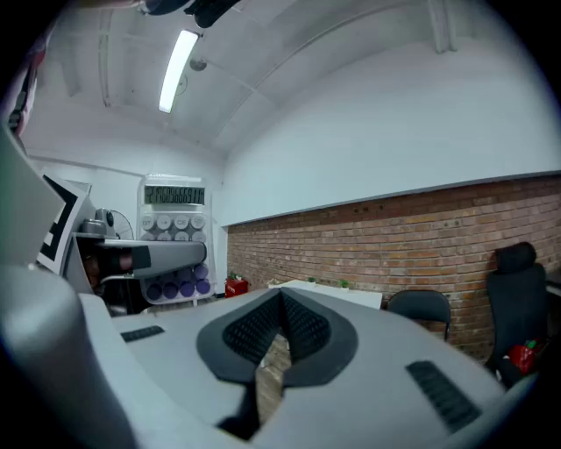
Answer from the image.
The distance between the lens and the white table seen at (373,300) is 66 centimeters.
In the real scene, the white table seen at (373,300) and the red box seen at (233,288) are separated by 171 centimeters, point to point.
